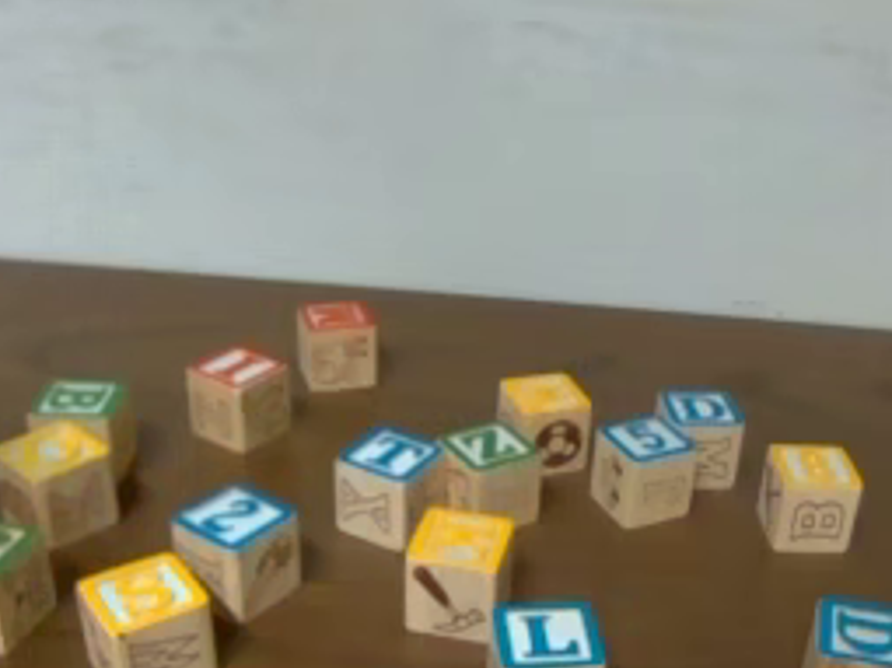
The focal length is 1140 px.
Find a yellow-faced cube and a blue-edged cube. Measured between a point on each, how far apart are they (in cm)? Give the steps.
Yellow-faced cube: at (145, 603), depth ≈ 33.0 cm
Blue-edged cube: at (547, 652), depth ≈ 32.3 cm
Gap in the image plane ≈ 11.8 cm
Depth gap = 33.0 - 32.3 = 0.7 cm
Total distance = √(gap in the image plane² + depth gap²) = √(11.8² + 0.7²) = 11.8 cm
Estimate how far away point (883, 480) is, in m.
0.489
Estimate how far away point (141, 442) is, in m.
0.464
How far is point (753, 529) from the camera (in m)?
0.448
